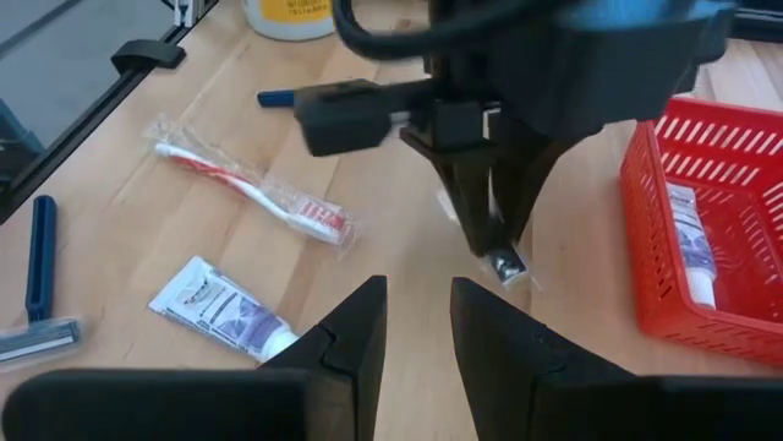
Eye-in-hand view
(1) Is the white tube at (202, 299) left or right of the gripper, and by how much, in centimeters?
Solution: Something like 11.2 cm left.
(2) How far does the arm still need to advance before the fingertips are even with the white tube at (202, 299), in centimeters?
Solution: It's 9.1 cm.
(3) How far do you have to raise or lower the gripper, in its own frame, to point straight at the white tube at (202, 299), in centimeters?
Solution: Move 5.9 cm down.
